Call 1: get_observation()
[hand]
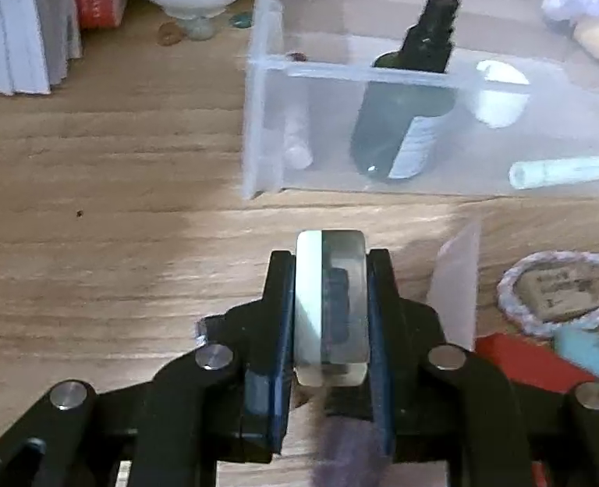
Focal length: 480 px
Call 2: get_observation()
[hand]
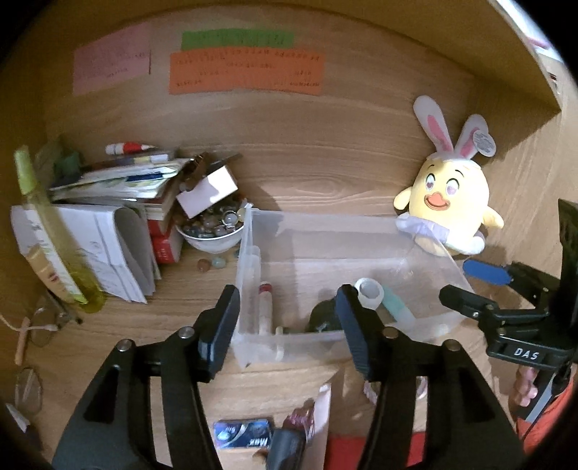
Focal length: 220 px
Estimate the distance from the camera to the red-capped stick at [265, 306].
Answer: The depth is 0.226 m.
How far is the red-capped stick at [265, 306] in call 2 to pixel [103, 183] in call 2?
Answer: They're about 0.226 m apart.
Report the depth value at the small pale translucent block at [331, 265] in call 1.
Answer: Depth: 0.110 m.
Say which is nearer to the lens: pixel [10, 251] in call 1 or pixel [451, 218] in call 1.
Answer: Pixel [10, 251] in call 1 is the nearer one.
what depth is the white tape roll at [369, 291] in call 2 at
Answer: That's 0.245 m.
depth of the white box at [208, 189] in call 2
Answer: 0.246 m, roughly.
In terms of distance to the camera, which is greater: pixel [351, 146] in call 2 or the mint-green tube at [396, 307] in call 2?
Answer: Pixel [351, 146] in call 2 is more distant.
